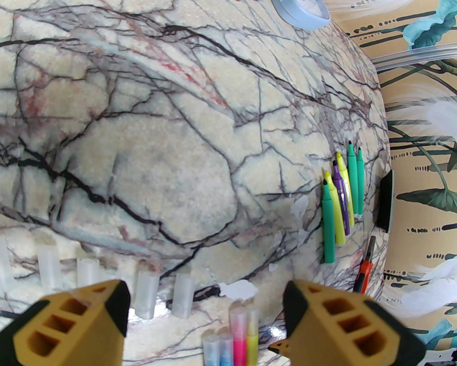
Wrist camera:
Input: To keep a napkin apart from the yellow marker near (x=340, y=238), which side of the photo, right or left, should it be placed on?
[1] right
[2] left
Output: 2
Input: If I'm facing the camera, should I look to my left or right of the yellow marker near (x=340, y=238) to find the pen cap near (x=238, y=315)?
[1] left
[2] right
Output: 2
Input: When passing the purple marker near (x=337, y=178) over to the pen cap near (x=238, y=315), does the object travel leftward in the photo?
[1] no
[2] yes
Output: 2
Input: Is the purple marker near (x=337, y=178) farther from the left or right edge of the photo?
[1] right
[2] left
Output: 2
